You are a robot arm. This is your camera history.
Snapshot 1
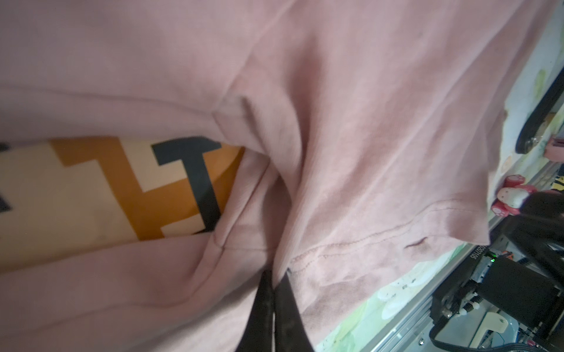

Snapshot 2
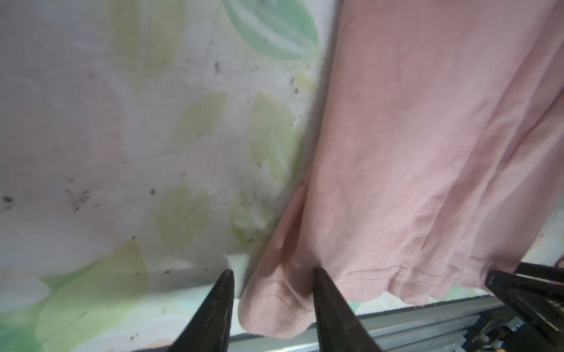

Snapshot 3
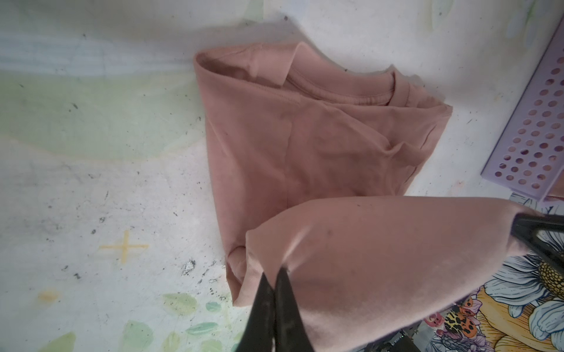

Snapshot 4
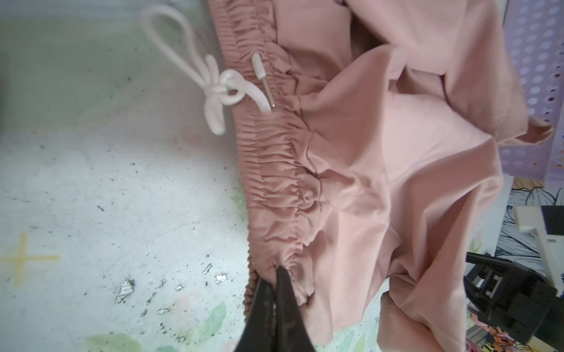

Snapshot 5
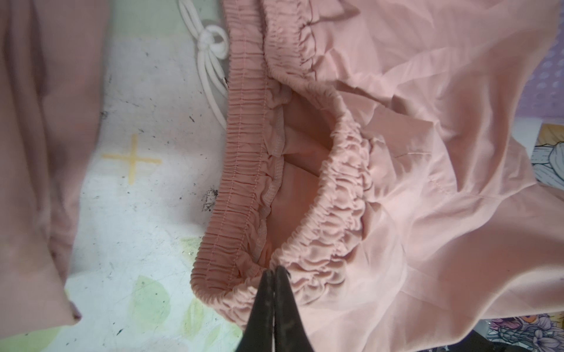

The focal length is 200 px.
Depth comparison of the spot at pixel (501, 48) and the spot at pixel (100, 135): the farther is the spot at pixel (501, 48).
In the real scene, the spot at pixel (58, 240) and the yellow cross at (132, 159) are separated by 5.9 cm, point to point.
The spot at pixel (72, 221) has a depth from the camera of 12.2 cm.
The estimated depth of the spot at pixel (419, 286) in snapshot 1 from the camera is 21.8 cm.
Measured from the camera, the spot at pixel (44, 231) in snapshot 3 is 14.0 cm away.
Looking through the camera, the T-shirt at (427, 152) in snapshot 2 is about 9.2 cm away.
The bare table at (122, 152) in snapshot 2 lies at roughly 6.5 cm from the camera.
